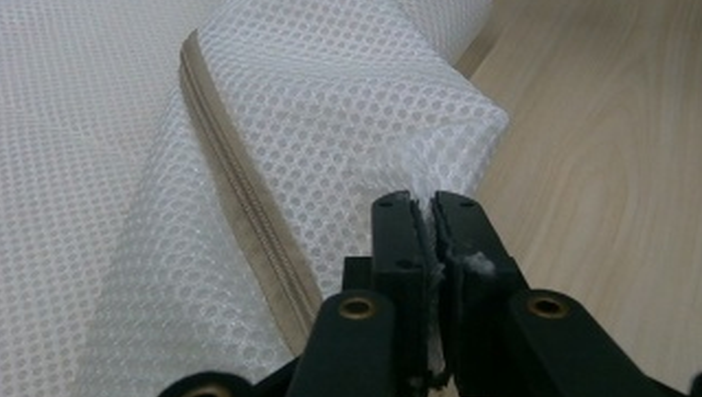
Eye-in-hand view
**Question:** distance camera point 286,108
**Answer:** 15.7 centimetres

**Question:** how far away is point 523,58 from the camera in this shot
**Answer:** 25.5 centimetres

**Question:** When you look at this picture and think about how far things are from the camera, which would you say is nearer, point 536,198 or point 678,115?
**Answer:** point 536,198

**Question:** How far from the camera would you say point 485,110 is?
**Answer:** 14.3 centimetres

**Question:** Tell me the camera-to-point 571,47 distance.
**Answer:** 26.4 centimetres

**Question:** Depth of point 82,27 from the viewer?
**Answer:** 25.2 centimetres

